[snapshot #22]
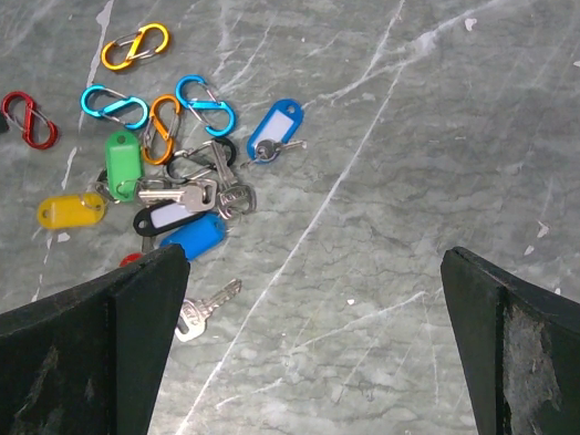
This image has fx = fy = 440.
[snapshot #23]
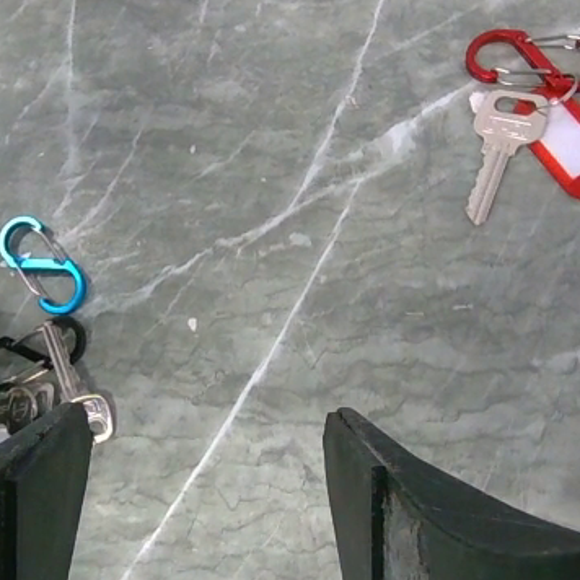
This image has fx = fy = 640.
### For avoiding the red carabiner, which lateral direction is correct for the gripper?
left

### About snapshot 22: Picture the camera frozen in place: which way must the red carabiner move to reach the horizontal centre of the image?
right

